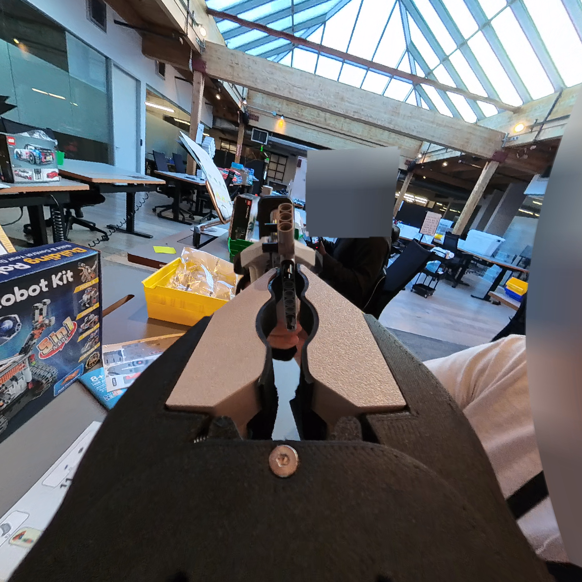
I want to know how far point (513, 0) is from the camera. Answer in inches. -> I'd estimate 150.7 in.
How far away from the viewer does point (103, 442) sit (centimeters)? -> About 5.7 cm from the camera.
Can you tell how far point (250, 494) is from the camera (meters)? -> Approximately 0.045 m.
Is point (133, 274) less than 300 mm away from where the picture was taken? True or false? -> false
